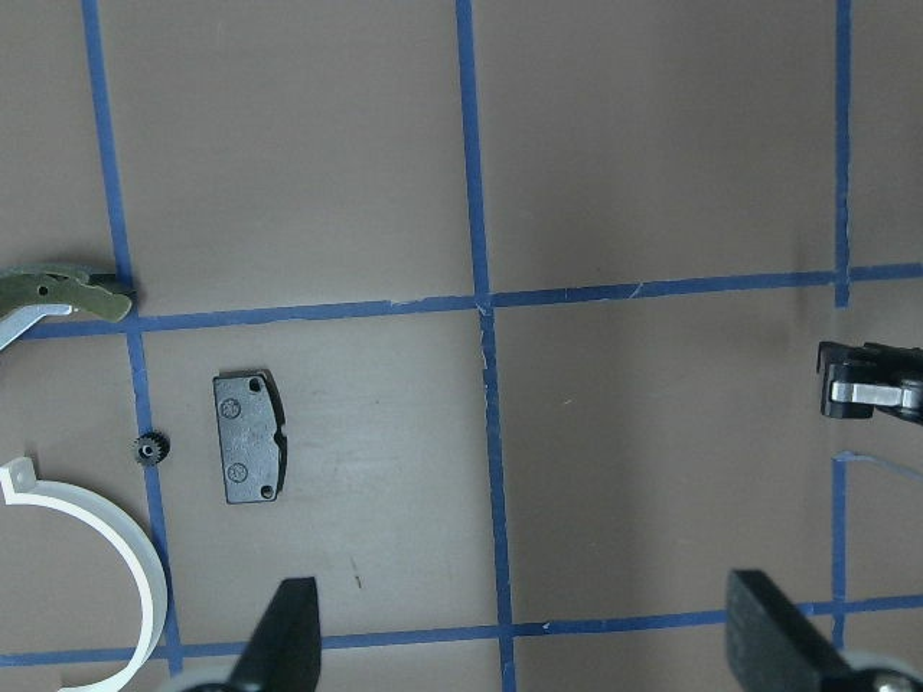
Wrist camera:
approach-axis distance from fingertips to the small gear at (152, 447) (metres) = 0.291
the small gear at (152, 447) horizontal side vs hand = left
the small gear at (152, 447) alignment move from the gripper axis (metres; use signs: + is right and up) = -0.228, -0.043
